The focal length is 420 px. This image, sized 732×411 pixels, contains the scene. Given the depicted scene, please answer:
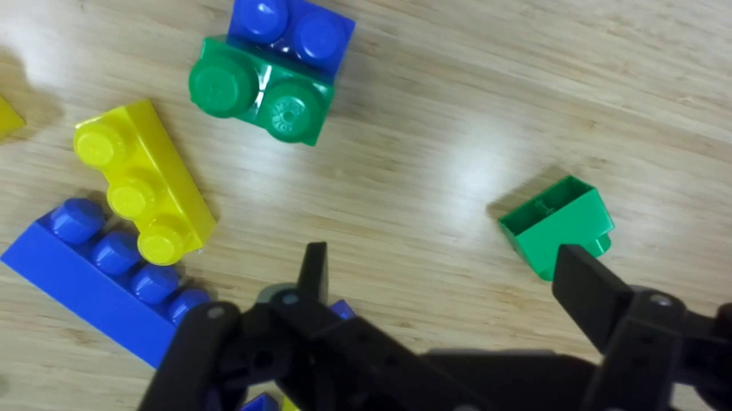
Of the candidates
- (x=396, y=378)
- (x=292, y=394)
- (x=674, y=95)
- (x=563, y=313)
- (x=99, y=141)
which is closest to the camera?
(x=396, y=378)

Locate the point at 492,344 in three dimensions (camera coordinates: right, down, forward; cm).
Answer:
(11.1, 12.0, 36.7)

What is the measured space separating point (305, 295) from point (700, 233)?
0.37 metres

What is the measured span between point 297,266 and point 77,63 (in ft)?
0.63

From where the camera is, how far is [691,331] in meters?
0.11

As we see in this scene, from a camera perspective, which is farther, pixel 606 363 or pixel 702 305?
pixel 702 305

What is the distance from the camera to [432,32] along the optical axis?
26.7cm

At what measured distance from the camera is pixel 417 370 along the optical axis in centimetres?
8.1

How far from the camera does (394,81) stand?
0.28 m

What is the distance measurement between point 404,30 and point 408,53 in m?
0.01

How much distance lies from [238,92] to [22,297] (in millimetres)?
263

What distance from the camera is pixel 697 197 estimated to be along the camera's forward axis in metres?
0.33

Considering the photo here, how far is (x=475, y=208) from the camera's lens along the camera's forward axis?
316 millimetres

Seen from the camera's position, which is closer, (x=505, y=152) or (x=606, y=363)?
(x=606, y=363)

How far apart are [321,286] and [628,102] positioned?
0.912ft

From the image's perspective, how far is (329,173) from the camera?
295 mm

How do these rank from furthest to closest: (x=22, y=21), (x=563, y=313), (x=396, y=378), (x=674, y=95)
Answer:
(x=563, y=313), (x=674, y=95), (x=22, y=21), (x=396, y=378)

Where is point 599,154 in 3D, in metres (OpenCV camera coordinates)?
(0.172, -0.039, 0.309)

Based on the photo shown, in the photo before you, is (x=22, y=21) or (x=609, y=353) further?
(x=22, y=21)

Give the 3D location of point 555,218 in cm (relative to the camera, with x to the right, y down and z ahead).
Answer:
(12.9, 0.7, 28.6)

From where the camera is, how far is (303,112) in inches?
7.21

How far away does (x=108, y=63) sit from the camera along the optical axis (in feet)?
0.84

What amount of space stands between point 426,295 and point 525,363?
0.25 meters
